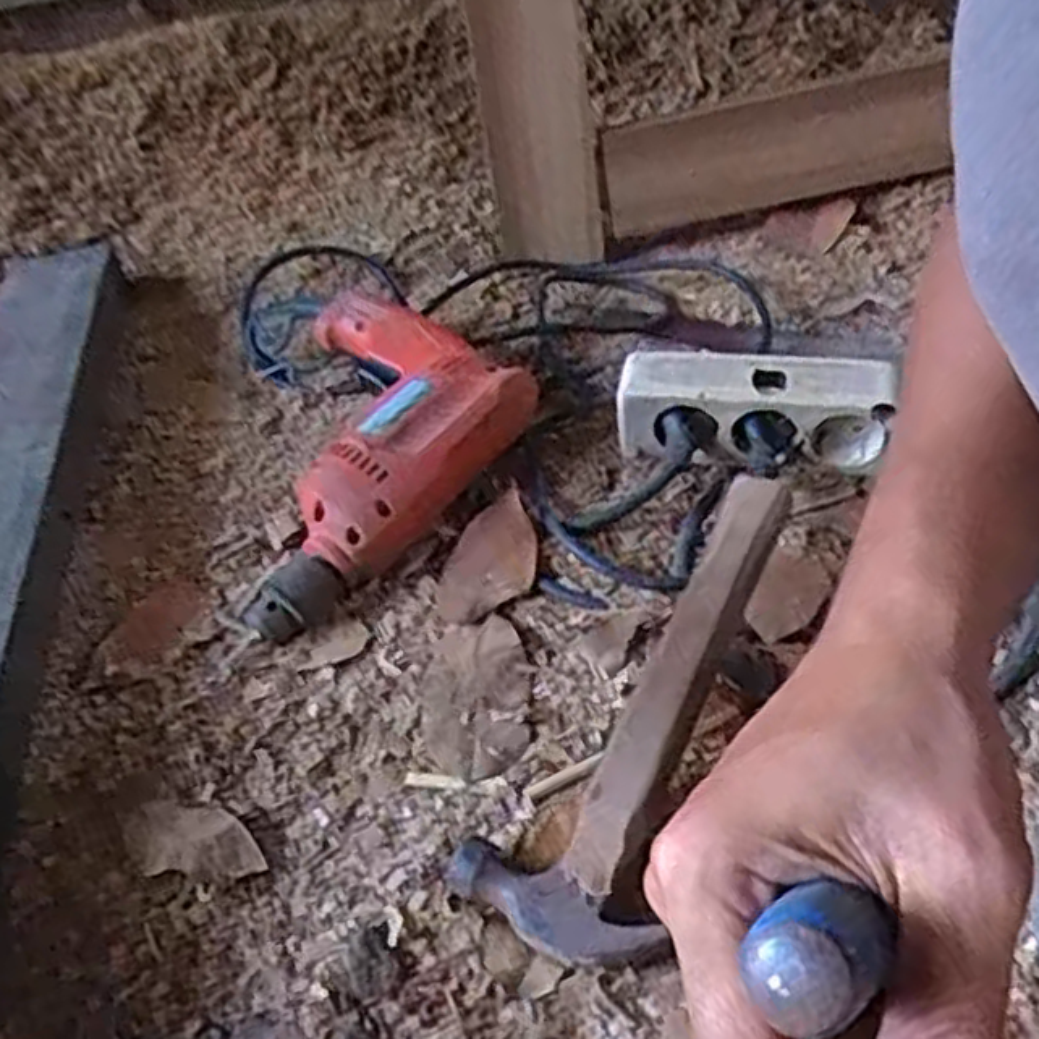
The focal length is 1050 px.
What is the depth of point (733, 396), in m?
0.583
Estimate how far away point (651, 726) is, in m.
0.458
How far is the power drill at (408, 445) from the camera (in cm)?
62.1
